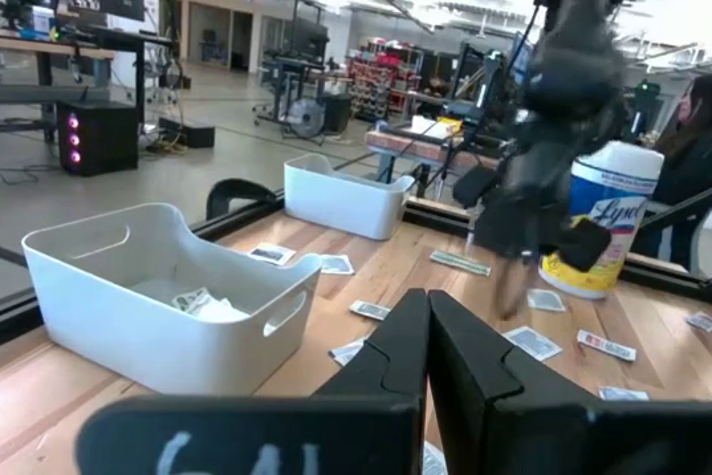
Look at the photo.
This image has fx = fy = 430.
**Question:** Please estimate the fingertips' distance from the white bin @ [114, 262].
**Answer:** 0.384 meters.

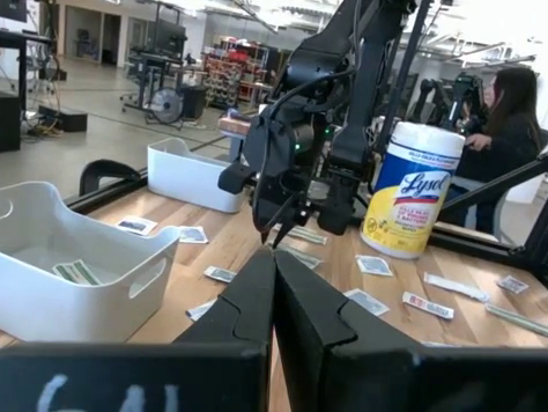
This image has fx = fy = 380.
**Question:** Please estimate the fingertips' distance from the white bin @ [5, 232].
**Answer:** 0.387 meters.

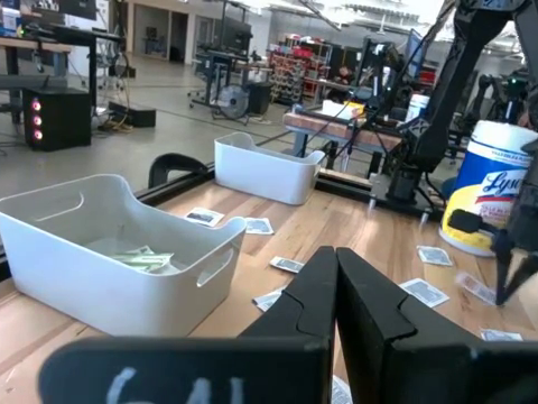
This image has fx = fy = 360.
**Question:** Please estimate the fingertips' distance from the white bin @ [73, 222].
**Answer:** 0.383 meters.

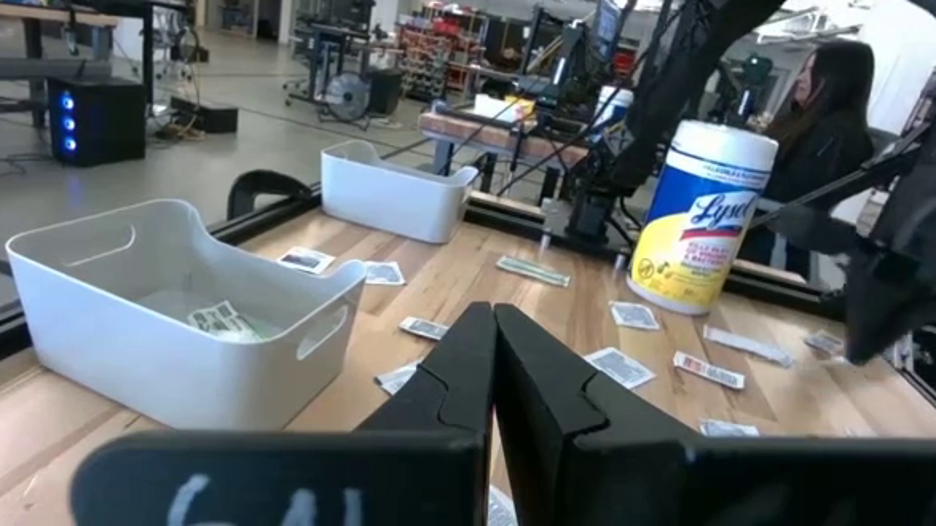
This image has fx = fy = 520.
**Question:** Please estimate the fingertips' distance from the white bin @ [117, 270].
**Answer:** 0.383 meters.

